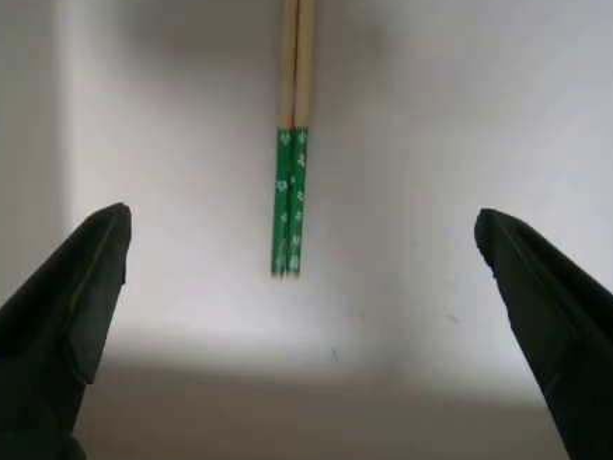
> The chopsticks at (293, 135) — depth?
209 mm
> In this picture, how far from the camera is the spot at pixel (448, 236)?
227 mm
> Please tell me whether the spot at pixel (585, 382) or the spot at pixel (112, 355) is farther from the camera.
The spot at pixel (112, 355)
